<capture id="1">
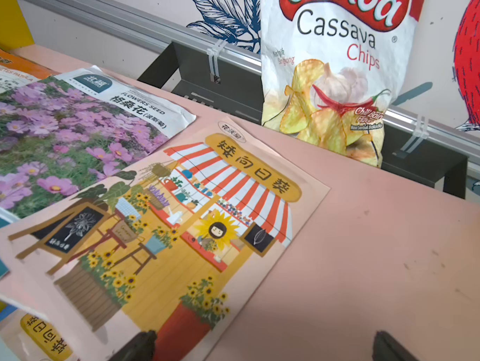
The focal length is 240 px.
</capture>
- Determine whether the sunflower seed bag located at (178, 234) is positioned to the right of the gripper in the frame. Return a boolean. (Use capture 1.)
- false
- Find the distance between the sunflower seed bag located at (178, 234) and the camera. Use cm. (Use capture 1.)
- about 13.7 centimetres
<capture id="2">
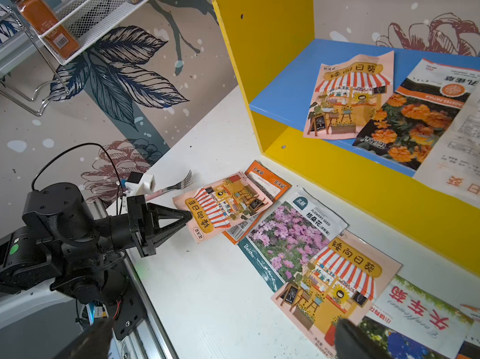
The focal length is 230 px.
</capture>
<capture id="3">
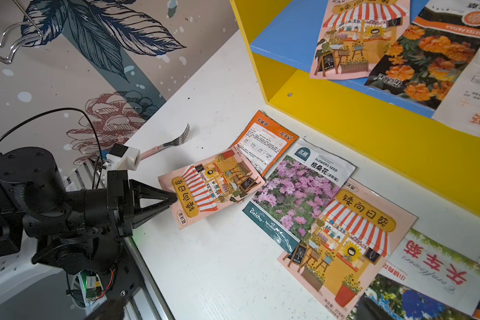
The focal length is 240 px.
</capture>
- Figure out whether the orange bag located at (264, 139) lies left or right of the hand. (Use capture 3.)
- right
